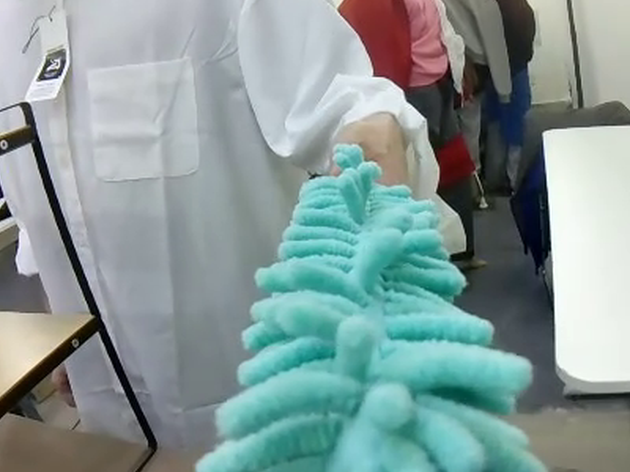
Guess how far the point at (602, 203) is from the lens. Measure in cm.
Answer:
92.9 cm.
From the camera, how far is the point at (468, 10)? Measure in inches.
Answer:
110.1 in.
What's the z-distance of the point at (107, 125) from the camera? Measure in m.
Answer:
0.585 m.
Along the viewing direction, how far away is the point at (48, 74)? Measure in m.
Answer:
0.588 m.
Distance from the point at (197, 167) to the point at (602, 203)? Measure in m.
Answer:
0.717 m.
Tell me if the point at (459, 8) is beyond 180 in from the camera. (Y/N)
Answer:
N.
